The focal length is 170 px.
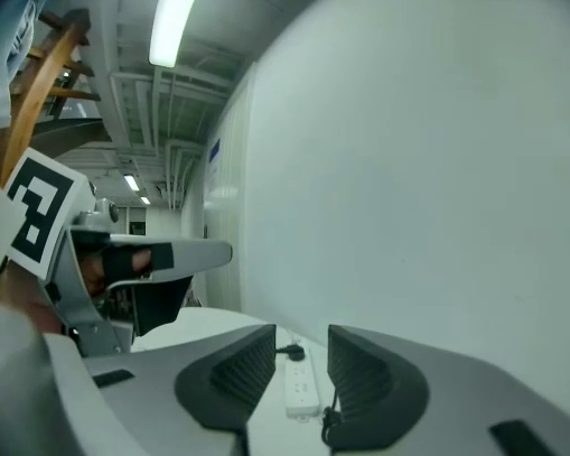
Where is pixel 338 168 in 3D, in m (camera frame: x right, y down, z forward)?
(0.129, -0.148, 0.394)

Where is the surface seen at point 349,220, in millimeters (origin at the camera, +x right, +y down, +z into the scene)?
(144, -19, 360)

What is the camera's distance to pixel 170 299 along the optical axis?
13.1 centimetres

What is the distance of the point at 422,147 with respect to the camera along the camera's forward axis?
23.4 centimetres

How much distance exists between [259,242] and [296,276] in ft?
0.862

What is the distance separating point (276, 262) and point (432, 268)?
0.475 meters

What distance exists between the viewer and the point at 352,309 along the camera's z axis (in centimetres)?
33.8

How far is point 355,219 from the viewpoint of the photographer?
348mm

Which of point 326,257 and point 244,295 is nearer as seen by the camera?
point 326,257

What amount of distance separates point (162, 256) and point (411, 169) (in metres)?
0.365

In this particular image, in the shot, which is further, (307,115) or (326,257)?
(307,115)

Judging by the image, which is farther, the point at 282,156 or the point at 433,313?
the point at 282,156

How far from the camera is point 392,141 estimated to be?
283 mm

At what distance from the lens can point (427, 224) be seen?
22.6 centimetres

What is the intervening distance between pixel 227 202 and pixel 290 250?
2.318 ft

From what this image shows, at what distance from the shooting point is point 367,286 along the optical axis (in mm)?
313

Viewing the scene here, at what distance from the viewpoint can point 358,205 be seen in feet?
1.124

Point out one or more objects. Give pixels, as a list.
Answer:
- strip (301, 387)
